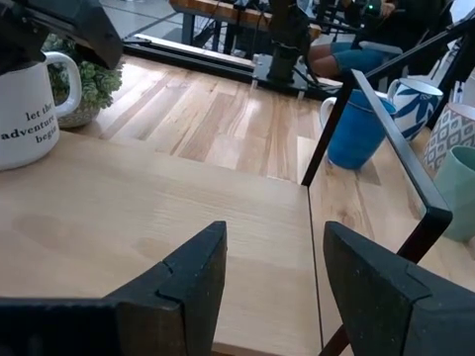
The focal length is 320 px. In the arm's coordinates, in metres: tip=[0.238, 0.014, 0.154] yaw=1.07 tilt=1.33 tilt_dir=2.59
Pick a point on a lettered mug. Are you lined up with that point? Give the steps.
Lettered mug: pixel (0, 118)
Where the gripper would land if lowered straight down: below the image
Error right in the image ≈ -0.207 m
Error up in the image ≈ 0.163 m
Image right, in the arm's axes = (cos(yaw), sin(yaw)) = (cos(1.07), sin(1.07)) = (0.480, 0.877)
Image up, in the arm's axes = (-sin(yaw), cos(yaw)) = (-0.877, 0.480)
Move = error right × image right + error up × image up = -0.207 × (0.480, 0.877) + 0.163 × (-0.877, 0.480) = (-0.242, -0.103) m
New position = tip + move = (0.238, 0.014) + (-0.242, -0.103) = (-0.004, -0.089) m
Length of the move = √((-0.242)² + (-0.103)²) = 0.263 m
Lined up (within 0.02 m)? 0.263 ≥ 0.02, so no
